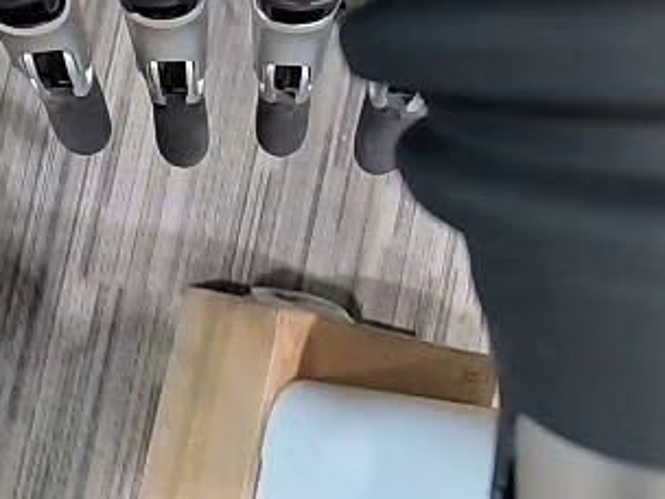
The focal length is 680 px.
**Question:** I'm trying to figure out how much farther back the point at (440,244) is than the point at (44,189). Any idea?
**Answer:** 35.0 centimeters.

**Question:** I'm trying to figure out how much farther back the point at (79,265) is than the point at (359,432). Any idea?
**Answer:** 15.4 centimeters.

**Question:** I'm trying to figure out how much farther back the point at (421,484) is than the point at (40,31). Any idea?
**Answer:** 32.7 centimeters.

